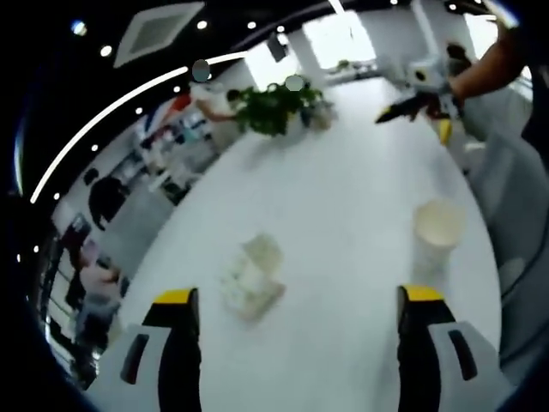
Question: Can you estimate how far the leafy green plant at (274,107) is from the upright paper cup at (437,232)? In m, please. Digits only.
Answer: 0.641

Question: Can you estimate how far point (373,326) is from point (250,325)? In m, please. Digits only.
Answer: 0.206

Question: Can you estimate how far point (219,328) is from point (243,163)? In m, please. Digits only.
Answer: 0.733

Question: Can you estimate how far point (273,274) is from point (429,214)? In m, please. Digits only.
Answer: 0.283

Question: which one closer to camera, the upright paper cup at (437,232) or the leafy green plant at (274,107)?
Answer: upright paper cup

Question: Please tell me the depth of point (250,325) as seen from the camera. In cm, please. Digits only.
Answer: 27.2

